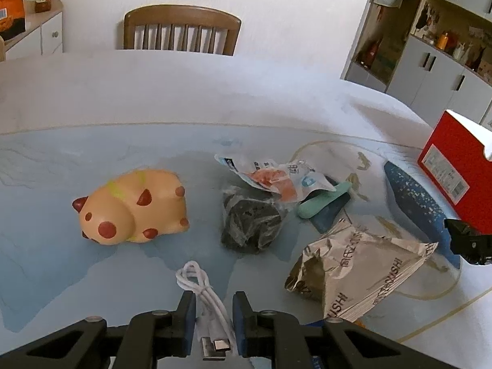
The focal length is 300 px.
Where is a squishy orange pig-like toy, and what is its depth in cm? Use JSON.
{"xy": [133, 211], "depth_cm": 19.0}
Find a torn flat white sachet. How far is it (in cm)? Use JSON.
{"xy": [273, 172], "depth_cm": 27.8}
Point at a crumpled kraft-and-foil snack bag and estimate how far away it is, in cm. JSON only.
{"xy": [357, 268], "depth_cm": 17.4}
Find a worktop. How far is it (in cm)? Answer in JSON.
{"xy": [175, 90], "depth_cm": 40.6}
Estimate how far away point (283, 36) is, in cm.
110.9
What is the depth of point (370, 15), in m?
2.202
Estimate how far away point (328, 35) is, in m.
1.125
